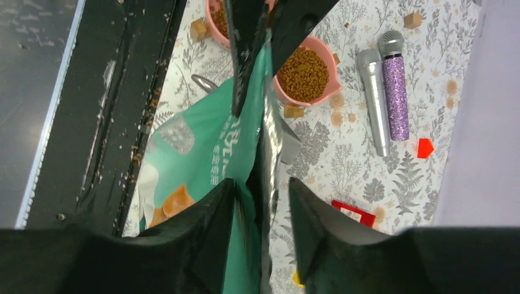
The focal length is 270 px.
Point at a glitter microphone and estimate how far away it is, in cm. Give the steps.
Pixel: (392, 40)
Opposite edges: (390, 30), (397, 140)
Apparent size = sqrt((397 - 390)**2 + (140 - 30)**2) = 110 px
True size ~ 23.6 cm
Depth = focal length * true size / apparent size = 270 * 23.6 / 110 = 57.9 cm
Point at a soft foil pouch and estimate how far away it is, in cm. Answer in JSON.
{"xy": [201, 148], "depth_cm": 21.7}
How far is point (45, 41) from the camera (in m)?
0.388
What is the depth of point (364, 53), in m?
0.545
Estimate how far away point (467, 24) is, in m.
0.687
